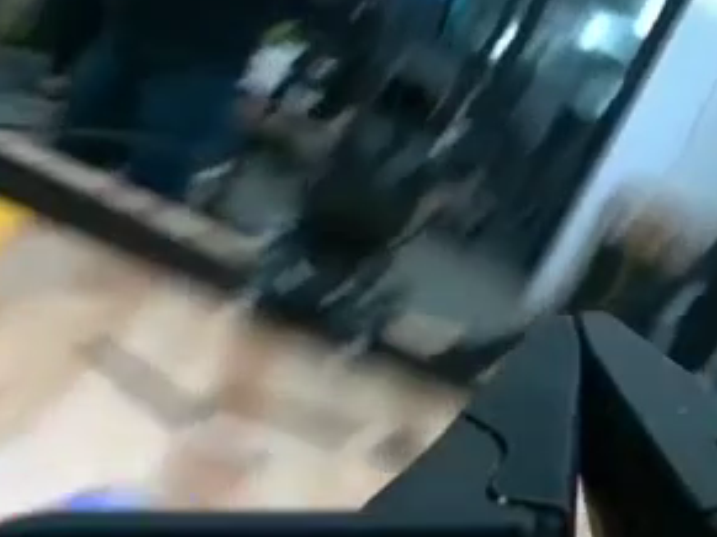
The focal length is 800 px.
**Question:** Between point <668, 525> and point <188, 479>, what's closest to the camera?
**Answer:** Of point <668, 525> and point <188, 479>, the shallower in depth is point <668, 525>.

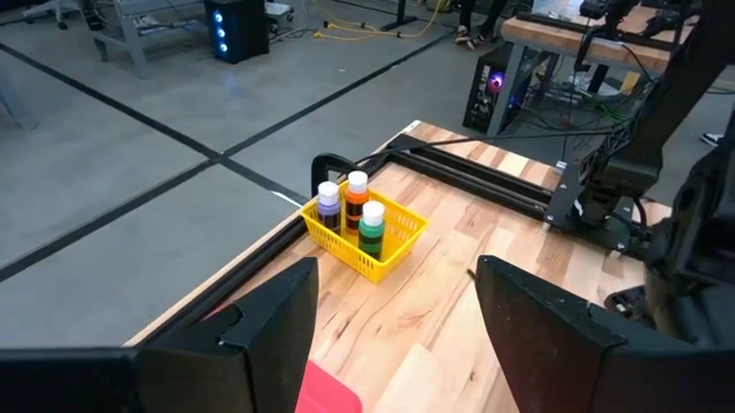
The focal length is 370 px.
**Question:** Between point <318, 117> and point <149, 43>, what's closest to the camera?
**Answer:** Of point <318, 117> and point <149, 43>, the shallower in depth is point <318, 117>.

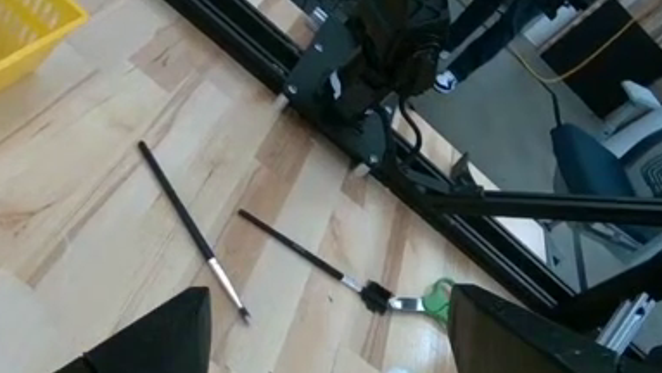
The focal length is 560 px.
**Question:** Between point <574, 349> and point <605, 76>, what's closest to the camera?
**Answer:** Of point <574, 349> and point <605, 76>, the shallower in depth is point <574, 349>.

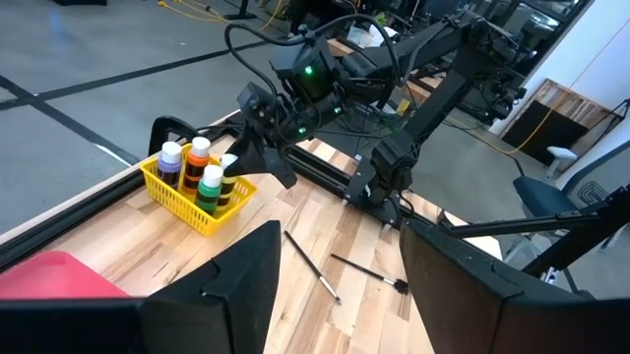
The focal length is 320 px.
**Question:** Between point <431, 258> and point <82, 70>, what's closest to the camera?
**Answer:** Of point <431, 258> and point <82, 70>, the shallower in depth is point <431, 258>.

